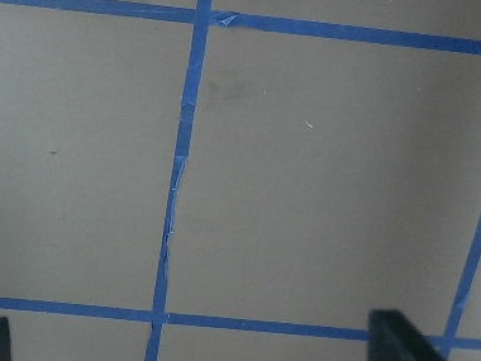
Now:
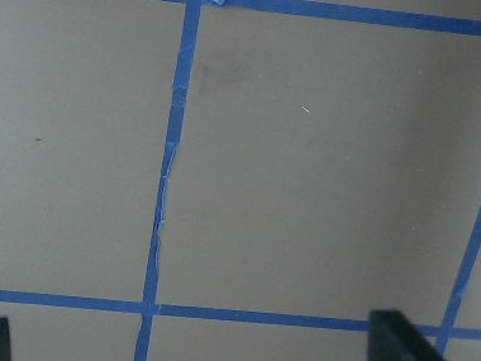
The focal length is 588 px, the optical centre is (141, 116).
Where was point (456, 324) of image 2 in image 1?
[458, 335]
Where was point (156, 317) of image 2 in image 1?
[165, 325]
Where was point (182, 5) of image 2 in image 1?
[191, 25]
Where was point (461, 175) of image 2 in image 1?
[460, 188]
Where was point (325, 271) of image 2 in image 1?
[330, 281]
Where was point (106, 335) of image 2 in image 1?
[117, 342]
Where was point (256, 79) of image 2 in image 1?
[261, 95]
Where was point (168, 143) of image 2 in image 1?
[177, 157]
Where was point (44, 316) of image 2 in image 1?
[58, 323]
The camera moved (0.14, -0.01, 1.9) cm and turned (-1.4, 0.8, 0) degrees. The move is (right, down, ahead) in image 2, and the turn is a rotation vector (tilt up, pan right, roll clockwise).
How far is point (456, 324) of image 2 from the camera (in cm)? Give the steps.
In image 1: (458, 335)
Lens distortion: small
Without the rotation = (458, 335) rotated by (1.4, -0.8, 0) degrees = (445, 317)
Parallax in x = 445 − 456 = -11 px
Pixels from centre = 445 − 141 = 304 px
Depth = (focal length × move right − pixels from centre × move ahead) / parallax = (588 × 0.14 − 304 × 1.9) / (-11) = (82.32 − 577.6) / (-11) = -495.28 / (-11) = 45.0 cm
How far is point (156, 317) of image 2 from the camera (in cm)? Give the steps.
In image 1: (165, 325)
Lens distortion: small
Without the rotation = (165, 325) rotated by (1.4, -0.8, 0) degrees = (157, 309)
Parallax in y = 309 − 317 = -8 px, too small to triangulate
Depth ≈ 45.1 cm
